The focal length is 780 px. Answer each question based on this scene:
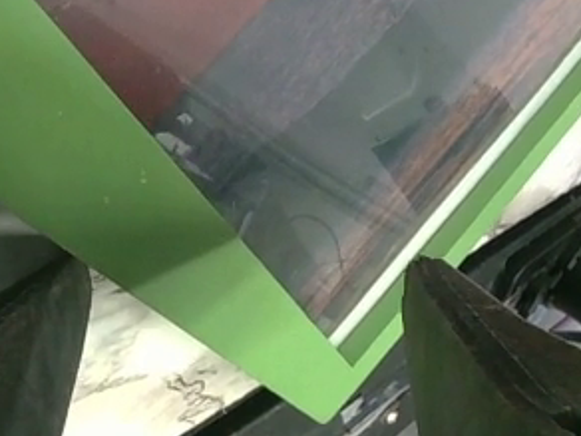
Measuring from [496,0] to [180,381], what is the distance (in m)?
0.132

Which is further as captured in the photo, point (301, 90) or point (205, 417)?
point (205, 417)

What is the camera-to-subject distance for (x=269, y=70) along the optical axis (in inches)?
5.85

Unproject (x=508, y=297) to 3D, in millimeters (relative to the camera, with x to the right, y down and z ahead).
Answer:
(121, 44, 437)

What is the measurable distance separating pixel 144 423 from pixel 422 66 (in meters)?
0.120

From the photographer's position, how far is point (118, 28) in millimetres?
115

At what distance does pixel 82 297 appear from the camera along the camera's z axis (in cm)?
14.9

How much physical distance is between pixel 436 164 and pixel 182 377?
98 mm

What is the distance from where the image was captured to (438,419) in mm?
121

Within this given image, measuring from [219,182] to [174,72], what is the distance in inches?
1.28

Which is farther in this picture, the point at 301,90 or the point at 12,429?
the point at 301,90

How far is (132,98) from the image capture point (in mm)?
125

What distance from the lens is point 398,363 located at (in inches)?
14.75

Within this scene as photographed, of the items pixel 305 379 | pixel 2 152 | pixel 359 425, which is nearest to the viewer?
pixel 2 152

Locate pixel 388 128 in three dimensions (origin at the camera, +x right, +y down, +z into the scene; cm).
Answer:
(2.5, -2.3, 20.0)

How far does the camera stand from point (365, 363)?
265 millimetres

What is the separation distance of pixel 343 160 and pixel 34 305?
9.3cm

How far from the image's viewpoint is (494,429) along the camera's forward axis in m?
0.092

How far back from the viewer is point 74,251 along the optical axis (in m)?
0.118

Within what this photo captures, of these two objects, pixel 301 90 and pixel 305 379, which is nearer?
pixel 301 90

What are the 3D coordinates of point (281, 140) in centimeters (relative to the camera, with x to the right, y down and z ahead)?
(-0.2, -1.7, 16.5)

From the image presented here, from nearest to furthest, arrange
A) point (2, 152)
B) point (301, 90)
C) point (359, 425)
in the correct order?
point (2, 152) < point (301, 90) < point (359, 425)

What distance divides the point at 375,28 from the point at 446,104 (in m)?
0.056
